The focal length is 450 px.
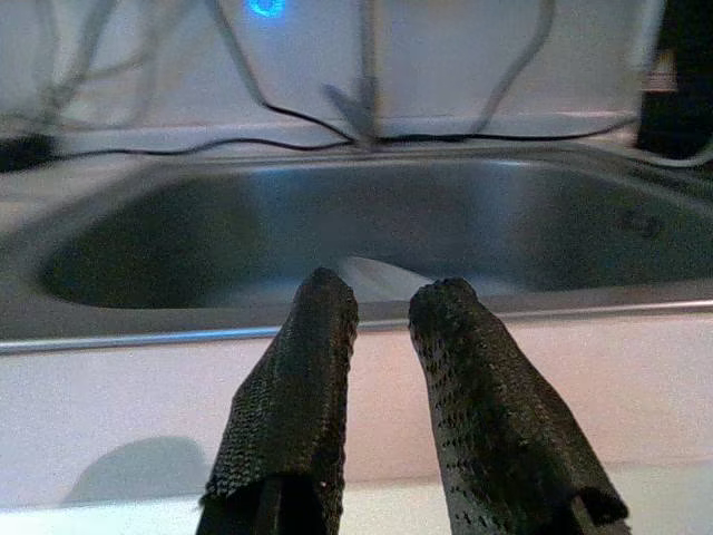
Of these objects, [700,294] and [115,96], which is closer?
[700,294]

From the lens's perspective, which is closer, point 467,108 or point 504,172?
point 504,172

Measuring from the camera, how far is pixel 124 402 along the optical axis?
0.143 m

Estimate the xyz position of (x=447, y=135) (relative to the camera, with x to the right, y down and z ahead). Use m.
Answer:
(0.125, -0.173, 0.607)

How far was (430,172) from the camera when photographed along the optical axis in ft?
1.758

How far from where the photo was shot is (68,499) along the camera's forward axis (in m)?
0.117

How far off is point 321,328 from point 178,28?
1.912ft

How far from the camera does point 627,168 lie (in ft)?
1.490

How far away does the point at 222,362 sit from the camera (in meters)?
0.156

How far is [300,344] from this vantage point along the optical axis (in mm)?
72

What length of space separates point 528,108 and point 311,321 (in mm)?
627

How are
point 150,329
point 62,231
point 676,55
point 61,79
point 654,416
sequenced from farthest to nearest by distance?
point 61,79 > point 676,55 > point 62,231 > point 150,329 > point 654,416

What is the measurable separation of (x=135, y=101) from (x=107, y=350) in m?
0.517

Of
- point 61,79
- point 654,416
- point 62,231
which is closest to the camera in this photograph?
point 654,416

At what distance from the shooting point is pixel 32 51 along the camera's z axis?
53.9cm

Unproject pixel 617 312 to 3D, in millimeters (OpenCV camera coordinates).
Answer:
(100, 19, 169)

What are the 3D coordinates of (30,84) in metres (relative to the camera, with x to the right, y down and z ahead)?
(-0.405, -0.222, 0.554)

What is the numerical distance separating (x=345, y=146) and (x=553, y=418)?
0.557 m

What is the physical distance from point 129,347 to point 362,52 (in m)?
0.467

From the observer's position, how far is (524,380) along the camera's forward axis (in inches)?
2.64

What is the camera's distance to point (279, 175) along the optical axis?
52.6 centimetres

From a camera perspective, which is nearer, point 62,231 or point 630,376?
point 630,376

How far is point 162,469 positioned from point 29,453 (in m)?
0.041
